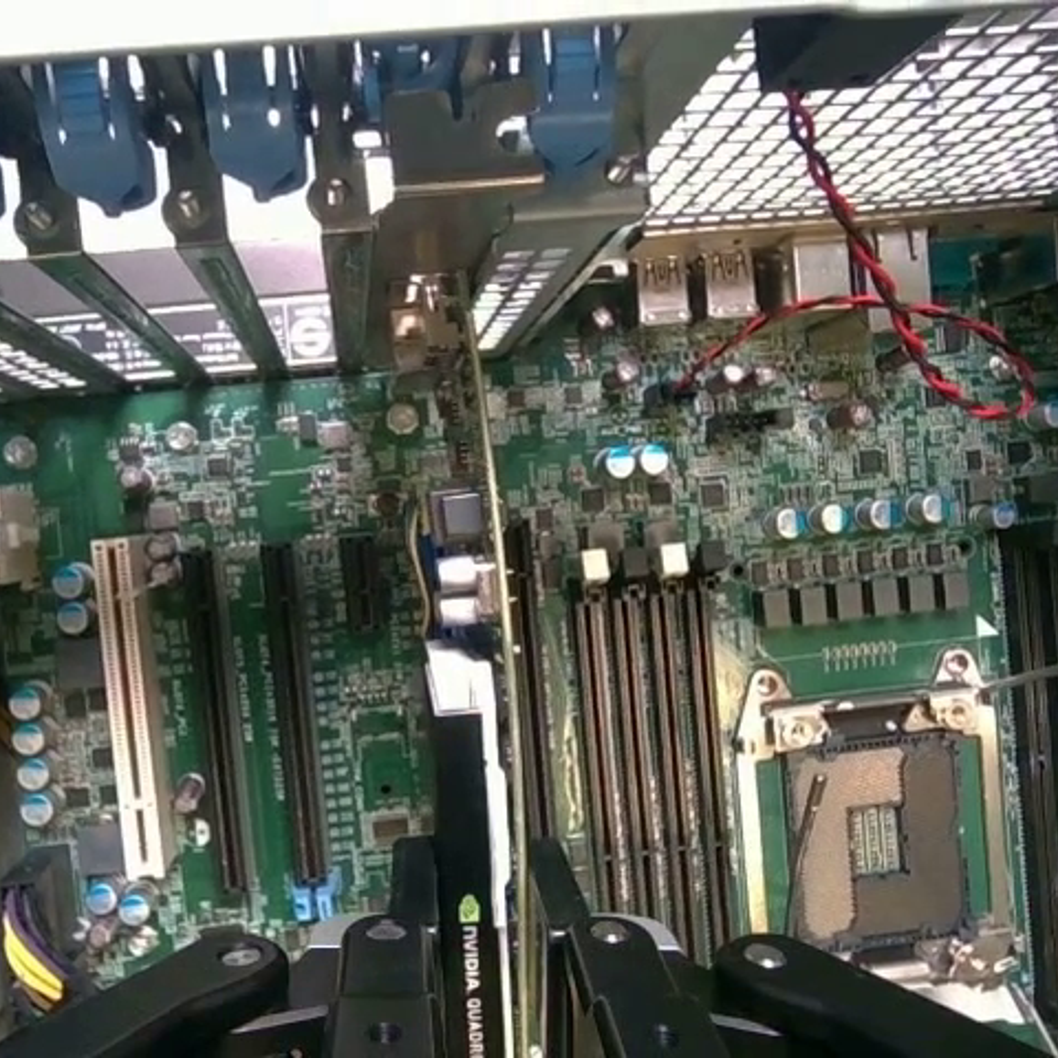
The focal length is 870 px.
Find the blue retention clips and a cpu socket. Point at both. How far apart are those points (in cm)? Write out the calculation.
Blue retention clips: at (109, 124), depth ≈ 10.5 cm
Cpu socket: at (869, 829), depth ≈ 24.0 cm
Gap in the image plane ≈ 21.1 cm
Depth gap = 24.0 - 10.5 = 13.5 cm
Total distance = √(gap in the image plane² + depth gap²) = √(21.1² + 13.5²) = 25.0 cm
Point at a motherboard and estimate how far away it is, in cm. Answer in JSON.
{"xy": [353, 642], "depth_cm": 23.3}
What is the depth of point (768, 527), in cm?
23.8
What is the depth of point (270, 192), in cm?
11.5
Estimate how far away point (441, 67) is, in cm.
11.1
